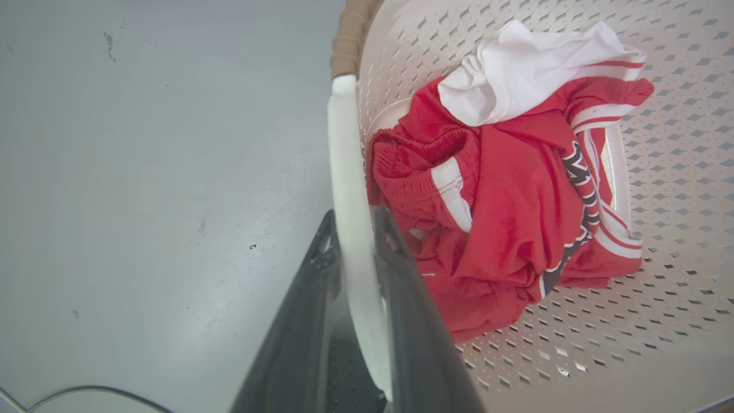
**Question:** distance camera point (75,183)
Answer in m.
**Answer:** Roughly 0.405m

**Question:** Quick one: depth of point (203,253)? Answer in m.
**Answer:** Roughly 0.415m

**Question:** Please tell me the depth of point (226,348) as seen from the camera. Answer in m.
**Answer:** Roughly 0.380m

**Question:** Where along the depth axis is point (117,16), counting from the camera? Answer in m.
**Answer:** Roughly 0.388m

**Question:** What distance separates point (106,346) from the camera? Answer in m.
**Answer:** Roughly 0.394m

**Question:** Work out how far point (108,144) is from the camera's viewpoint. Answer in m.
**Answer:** Roughly 0.404m

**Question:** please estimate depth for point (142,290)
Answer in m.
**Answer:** Roughly 0.411m

